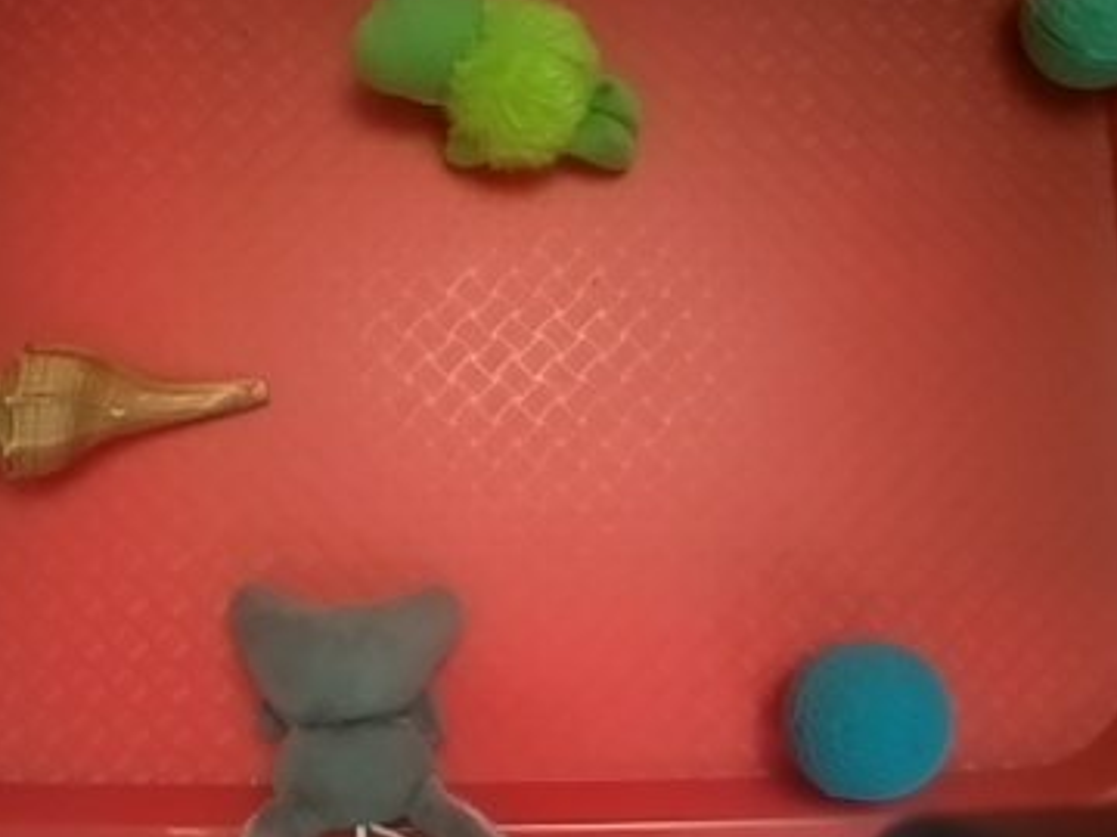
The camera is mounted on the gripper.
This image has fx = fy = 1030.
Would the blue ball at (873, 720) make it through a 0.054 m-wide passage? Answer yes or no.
yes
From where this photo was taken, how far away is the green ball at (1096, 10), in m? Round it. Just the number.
0.23
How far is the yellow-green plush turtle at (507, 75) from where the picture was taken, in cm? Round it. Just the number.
24
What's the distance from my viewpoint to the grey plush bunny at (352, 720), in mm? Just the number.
244
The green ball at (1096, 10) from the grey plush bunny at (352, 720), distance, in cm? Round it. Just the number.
25
